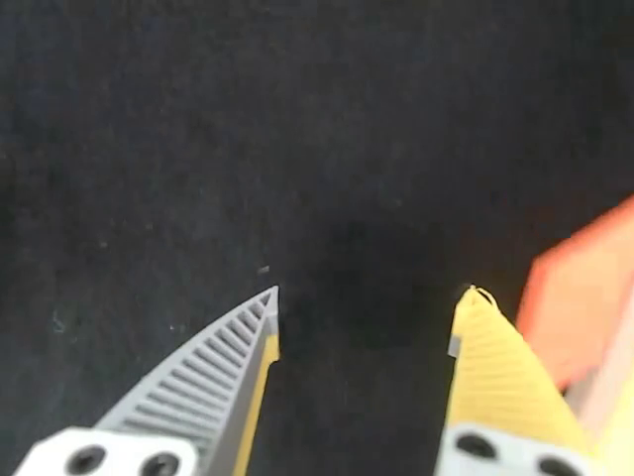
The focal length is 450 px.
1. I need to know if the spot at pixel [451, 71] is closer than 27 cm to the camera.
yes
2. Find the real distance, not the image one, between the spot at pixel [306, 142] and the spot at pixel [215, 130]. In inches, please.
1.0 in
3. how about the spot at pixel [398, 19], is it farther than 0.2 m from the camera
no
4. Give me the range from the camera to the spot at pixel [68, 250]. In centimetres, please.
12.6 cm
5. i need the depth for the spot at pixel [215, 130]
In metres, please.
0.121 m
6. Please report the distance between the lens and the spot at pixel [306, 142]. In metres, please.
0.123 m
